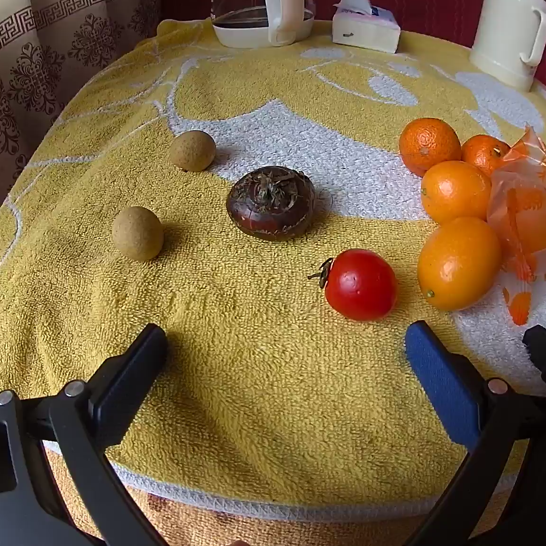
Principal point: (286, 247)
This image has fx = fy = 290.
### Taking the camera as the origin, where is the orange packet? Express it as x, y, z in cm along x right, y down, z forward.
(10.1, -2.0, 8.6)

